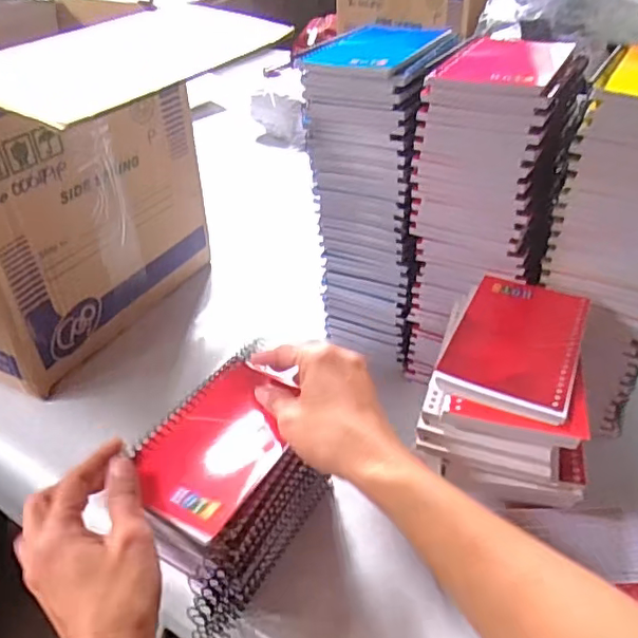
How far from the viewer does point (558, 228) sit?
44.0 centimetres

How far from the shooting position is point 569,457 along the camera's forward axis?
0.371 metres

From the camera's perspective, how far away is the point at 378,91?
0.443 meters

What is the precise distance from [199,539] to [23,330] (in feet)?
0.944

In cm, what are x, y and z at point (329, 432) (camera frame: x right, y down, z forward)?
(0.6, 6.5, 34.2)

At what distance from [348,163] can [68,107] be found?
0.217 meters

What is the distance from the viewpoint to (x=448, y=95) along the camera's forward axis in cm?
41.9

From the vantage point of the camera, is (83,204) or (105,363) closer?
(83,204)

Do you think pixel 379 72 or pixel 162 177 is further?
pixel 162 177

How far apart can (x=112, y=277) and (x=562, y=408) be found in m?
0.441

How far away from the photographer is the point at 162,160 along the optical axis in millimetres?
620

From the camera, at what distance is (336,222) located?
53.7cm

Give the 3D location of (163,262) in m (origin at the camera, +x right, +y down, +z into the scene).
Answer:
(-0.174, -0.063, 0.666)

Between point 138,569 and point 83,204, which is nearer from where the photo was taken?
point 138,569

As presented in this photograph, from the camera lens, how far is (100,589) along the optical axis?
301 mm

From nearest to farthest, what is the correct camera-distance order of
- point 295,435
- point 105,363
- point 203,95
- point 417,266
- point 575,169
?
point 295,435, point 575,169, point 417,266, point 105,363, point 203,95

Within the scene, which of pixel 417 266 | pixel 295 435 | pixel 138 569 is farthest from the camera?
pixel 417 266

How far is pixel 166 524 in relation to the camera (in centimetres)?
34.8

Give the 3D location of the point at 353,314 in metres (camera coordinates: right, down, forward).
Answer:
(0.034, -0.005, 0.591)

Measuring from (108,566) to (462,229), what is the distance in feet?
1.085

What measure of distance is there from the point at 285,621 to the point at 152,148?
1.481 feet

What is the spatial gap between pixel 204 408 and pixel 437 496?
18.2cm

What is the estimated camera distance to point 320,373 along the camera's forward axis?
1.190ft
